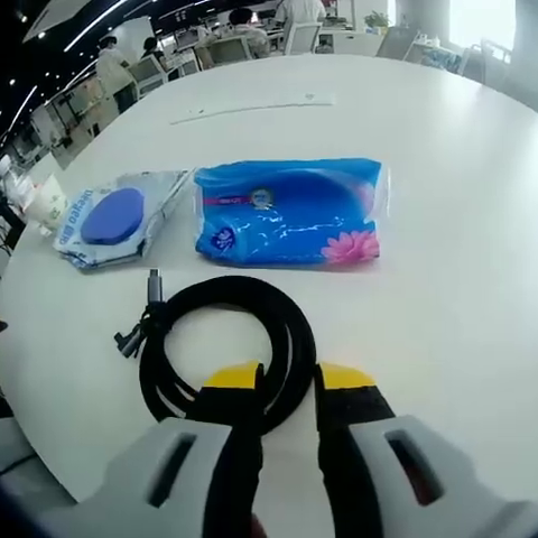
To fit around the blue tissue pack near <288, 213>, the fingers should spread 7.5 cm.
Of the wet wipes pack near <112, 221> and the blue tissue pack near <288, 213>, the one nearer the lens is the blue tissue pack.
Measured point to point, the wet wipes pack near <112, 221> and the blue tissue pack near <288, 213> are 19.3 cm apart.
